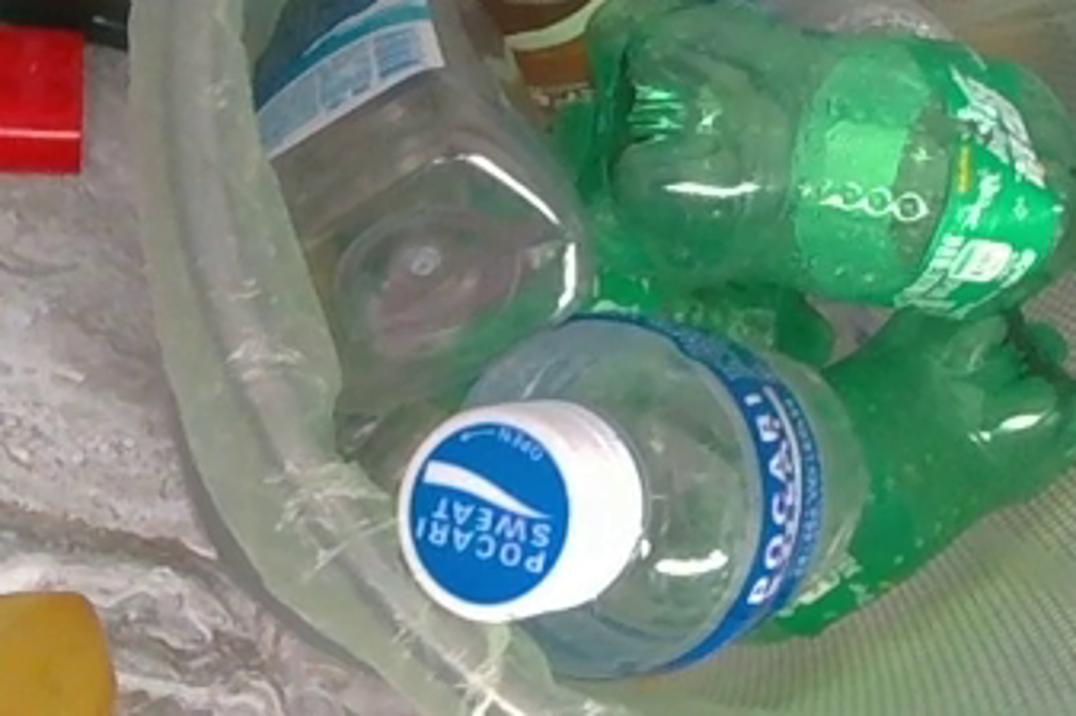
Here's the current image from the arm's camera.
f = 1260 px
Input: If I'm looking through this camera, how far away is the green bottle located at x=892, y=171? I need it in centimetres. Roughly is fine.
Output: 26 cm
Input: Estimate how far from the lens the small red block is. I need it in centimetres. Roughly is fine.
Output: 43 cm
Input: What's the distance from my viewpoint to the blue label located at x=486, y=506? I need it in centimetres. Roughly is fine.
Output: 17 cm
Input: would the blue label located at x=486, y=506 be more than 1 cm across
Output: yes
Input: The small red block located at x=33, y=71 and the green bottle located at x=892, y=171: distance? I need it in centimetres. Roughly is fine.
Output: 32 cm
